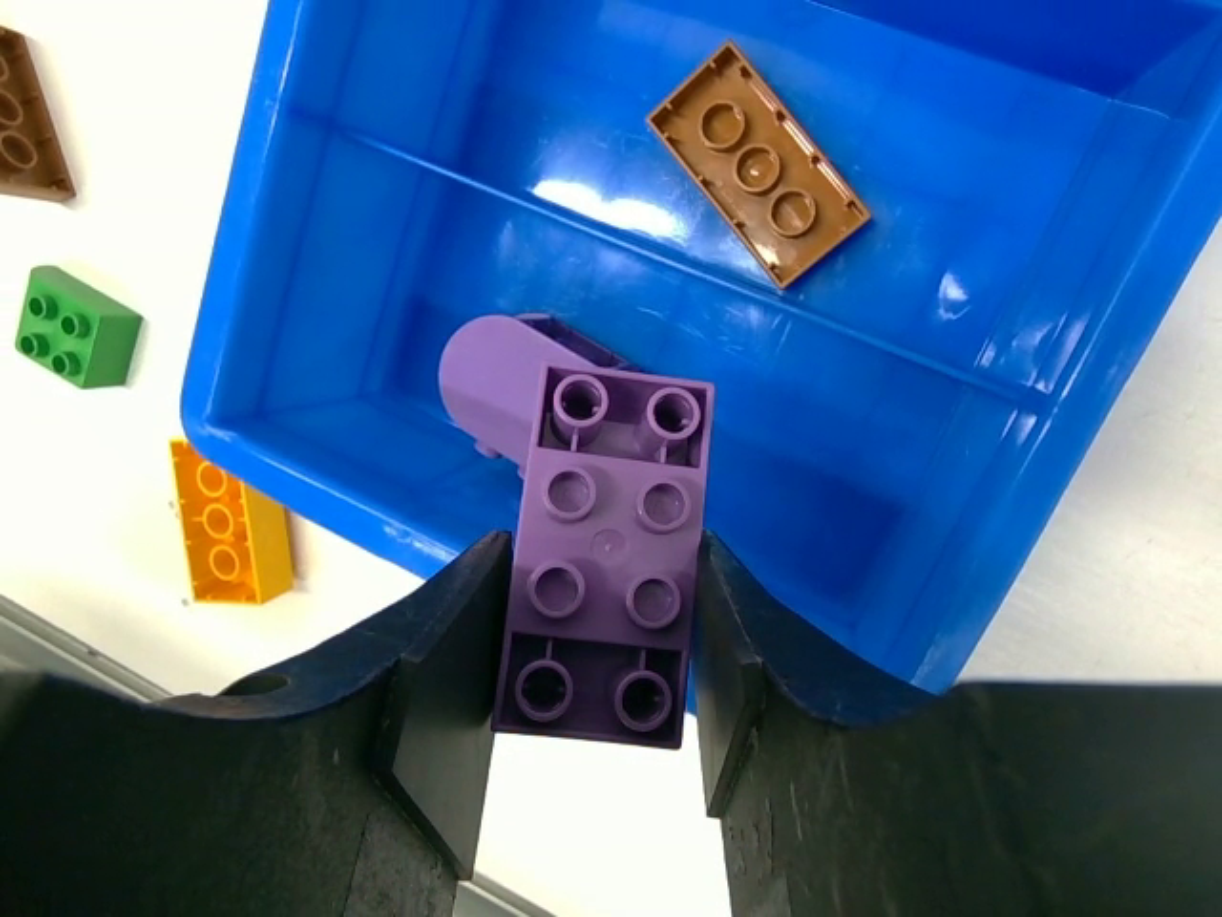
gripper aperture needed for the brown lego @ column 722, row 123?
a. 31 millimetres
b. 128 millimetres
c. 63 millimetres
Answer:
a
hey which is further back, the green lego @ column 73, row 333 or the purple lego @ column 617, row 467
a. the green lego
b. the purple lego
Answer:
a
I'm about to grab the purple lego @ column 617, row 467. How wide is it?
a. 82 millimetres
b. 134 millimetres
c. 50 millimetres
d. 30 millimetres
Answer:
d
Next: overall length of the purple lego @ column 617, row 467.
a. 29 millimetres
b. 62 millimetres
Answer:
b
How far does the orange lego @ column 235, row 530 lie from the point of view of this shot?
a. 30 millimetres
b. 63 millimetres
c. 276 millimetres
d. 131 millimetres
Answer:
c
